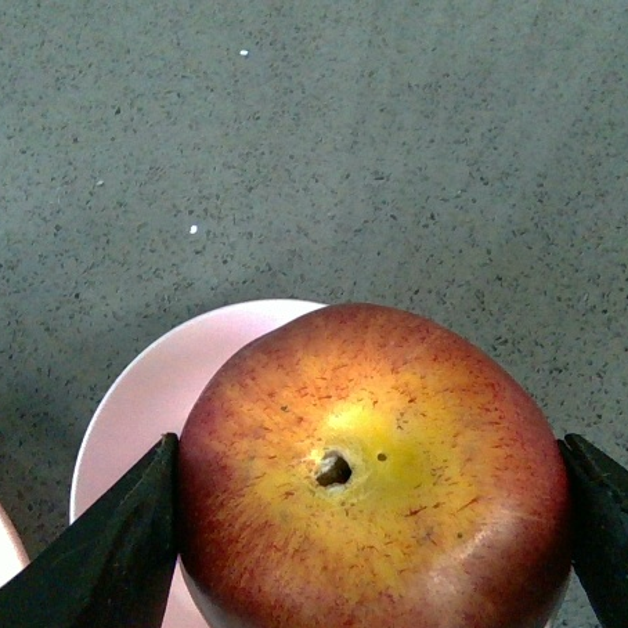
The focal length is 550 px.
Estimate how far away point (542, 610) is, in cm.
8.2
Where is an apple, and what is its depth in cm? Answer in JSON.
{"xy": [372, 484], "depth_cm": 8.1}
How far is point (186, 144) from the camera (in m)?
0.26
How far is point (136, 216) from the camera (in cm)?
24.2
